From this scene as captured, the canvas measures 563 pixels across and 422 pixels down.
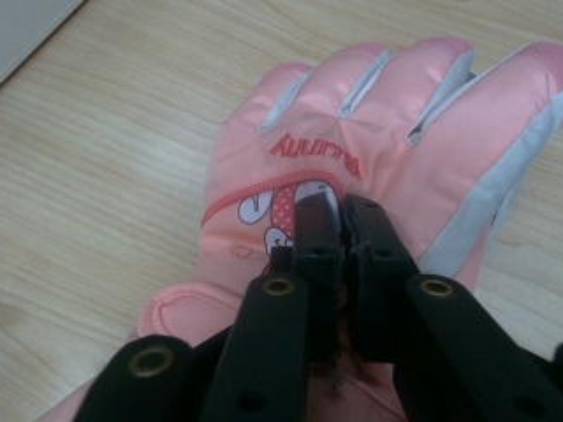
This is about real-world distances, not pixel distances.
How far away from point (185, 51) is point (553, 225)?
221mm

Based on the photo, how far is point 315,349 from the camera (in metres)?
0.08

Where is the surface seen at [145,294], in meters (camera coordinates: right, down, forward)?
(-0.061, 0.037, 0.173)

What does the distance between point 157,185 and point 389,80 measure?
12.2cm

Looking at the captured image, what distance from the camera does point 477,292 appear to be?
0.17 metres

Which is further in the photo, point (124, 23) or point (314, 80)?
point (124, 23)

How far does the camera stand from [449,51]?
0.14 meters

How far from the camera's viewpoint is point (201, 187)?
0.635ft

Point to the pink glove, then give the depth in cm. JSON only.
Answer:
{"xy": [382, 150], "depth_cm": 12.4}

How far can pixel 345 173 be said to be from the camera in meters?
0.12

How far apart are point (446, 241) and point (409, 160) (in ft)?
0.09

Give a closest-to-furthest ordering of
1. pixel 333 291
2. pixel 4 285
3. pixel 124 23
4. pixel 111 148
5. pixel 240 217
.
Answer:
1. pixel 333 291
2. pixel 240 217
3. pixel 4 285
4. pixel 111 148
5. pixel 124 23

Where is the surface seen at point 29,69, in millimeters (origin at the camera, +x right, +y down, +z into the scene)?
(-145, -82, 225)

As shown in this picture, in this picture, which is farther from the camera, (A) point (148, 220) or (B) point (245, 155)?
(A) point (148, 220)

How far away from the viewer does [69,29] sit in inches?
9.34

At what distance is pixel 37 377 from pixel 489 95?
0.20m

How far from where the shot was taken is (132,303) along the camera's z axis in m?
0.17

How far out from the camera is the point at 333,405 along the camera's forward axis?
8.8cm
